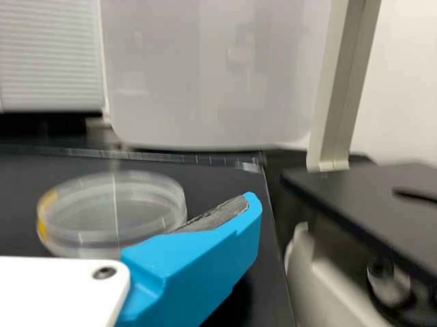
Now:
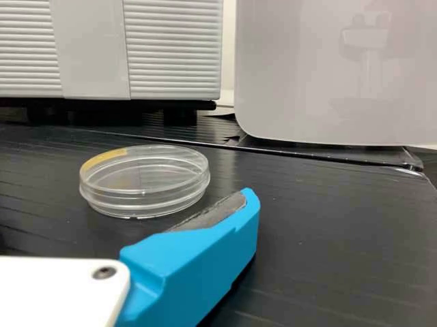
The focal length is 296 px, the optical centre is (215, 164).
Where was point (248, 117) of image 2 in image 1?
[123, 123]
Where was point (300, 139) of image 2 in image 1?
[173, 140]
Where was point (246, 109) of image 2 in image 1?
[120, 116]
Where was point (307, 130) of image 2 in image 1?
[177, 132]
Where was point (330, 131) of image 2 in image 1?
[196, 132]
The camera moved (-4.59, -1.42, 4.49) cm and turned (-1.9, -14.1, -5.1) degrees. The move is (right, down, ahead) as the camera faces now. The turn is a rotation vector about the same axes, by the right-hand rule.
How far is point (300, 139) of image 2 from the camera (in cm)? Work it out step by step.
Same point in image 1: (173, 140)
Lens distortion: small
Corrected for the turn = (173, 140) rotated by (1.9, 14.1, 5.1) degrees = (249, 130)
Parallax in x = 249 − 300 = -51 px
Pixels from centre = 249 − 215 = 34 px
Depth = (focal length × move right − pixels from centre × move ahead) / parallax = (296 × (-4.59) − 34 × 4.49) / (-51) = (-1358.64 − 152.66) / (-51) = -1511.3 / (-51) = 29.6 cm
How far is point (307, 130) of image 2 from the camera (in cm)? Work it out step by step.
Same point in image 1: (177, 132)
Lens distortion: small
Corrected for the turn = (177, 132) rotated by (1.9, 14.1, 5.1) degrees = (254, 122)
Parallax in x = 254 − 307 = -53 px
Pixels from centre = 254 − 215 = 39 px
Depth = (focal length × move right − pixels from centre × move ahead) / parallax = (296 × (-4.59) − 39 × 4.49) / (-53) = (-1358.64 − 175.11) / (-53) = -1533.75 / (-53) = 28.9 cm
